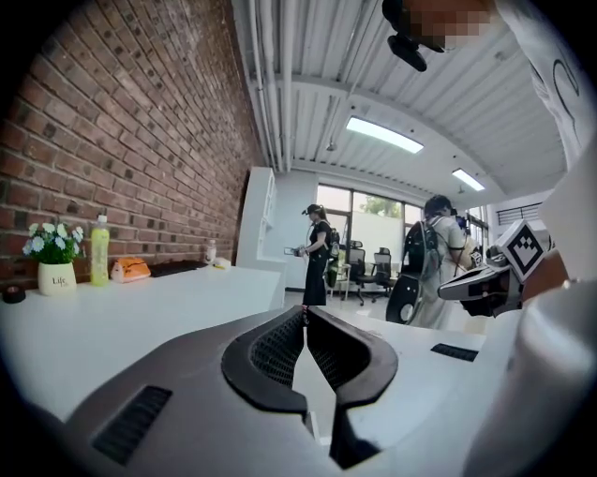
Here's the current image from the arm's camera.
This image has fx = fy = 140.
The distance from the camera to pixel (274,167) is 9.1 ft.
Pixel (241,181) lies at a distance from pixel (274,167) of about 4.7 ft.
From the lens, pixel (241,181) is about 5.2 ft away.
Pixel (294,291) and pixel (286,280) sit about 1.0 ft from each other.
